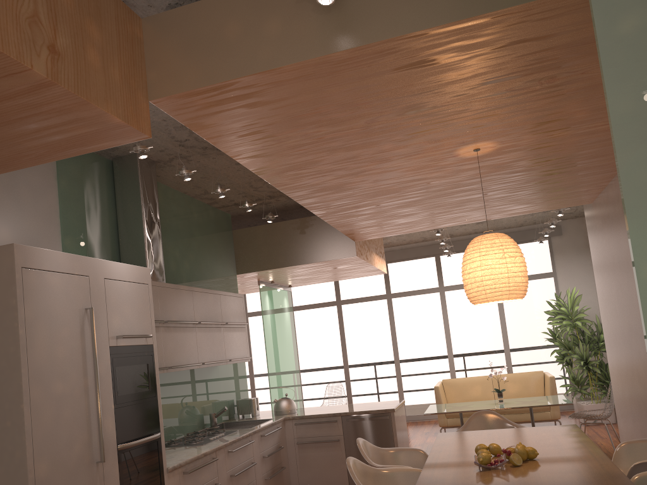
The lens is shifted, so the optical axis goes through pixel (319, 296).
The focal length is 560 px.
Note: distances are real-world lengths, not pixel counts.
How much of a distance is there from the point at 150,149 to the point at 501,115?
2.89 m

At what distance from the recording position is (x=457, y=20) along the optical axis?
7.11 ft

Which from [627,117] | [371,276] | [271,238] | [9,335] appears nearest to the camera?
[627,117]

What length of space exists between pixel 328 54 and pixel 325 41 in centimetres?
6

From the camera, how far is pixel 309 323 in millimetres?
11344

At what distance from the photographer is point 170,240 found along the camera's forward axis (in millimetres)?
5593

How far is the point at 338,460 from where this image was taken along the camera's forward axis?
5.81 metres

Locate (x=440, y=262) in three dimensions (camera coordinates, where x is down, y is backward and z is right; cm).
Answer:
(-66, -1066, 232)

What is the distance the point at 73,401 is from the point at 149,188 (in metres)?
2.33

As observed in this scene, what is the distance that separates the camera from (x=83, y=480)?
9.92 feet

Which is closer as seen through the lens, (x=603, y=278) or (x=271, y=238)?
(x=603, y=278)

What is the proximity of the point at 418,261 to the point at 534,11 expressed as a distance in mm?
8709

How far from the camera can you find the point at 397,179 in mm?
4215

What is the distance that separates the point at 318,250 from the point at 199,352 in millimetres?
2256

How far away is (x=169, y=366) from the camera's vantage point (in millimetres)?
4576

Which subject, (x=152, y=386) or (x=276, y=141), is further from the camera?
(x=152, y=386)

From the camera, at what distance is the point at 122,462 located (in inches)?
132

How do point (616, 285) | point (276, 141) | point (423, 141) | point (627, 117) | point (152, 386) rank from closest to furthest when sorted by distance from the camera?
point (627, 117) → point (276, 141) → point (423, 141) → point (152, 386) → point (616, 285)

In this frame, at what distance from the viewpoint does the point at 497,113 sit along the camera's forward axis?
10.3 feet

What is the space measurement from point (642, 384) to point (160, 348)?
4.16 metres

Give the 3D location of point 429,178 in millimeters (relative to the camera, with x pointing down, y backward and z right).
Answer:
(-911, -4296, 852)

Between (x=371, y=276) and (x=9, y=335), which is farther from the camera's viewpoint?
(x=371, y=276)

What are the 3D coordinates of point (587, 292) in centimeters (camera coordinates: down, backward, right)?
(-7, -992, 477)
